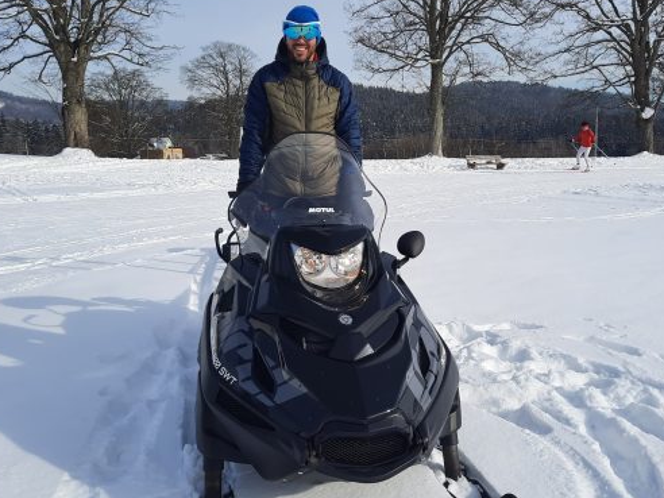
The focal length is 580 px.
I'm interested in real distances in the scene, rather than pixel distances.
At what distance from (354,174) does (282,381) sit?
4.44ft

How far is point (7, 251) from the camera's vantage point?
7542 millimetres

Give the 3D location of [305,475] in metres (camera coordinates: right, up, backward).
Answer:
(-0.11, -0.98, -2.52)

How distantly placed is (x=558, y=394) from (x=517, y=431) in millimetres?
487

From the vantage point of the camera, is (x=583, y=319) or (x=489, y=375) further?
(x=583, y=319)

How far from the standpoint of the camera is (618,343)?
3.86 metres

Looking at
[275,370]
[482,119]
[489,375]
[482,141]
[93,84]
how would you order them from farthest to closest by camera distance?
[482,119], [93,84], [482,141], [489,375], [275,370]

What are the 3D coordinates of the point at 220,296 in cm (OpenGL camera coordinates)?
(-55, -23, -290)

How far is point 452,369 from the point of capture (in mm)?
2376

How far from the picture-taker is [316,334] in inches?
86.4

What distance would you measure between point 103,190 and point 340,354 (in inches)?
528

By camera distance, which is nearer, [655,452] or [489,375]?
[655,452]

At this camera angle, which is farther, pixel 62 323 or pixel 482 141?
pixel 482 141

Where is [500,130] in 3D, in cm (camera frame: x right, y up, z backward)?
(2120, 1497, -7267)

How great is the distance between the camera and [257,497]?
2381 mm

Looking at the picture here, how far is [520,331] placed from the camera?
13.9 feet

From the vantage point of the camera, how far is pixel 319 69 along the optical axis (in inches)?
145

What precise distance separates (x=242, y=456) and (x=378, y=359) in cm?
63

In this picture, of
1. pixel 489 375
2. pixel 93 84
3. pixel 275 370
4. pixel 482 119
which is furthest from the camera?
pixel 482 119

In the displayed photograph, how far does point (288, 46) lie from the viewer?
142 inches

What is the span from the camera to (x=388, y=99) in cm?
4627

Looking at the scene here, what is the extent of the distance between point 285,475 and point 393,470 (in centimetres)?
38

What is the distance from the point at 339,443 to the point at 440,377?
0.51m
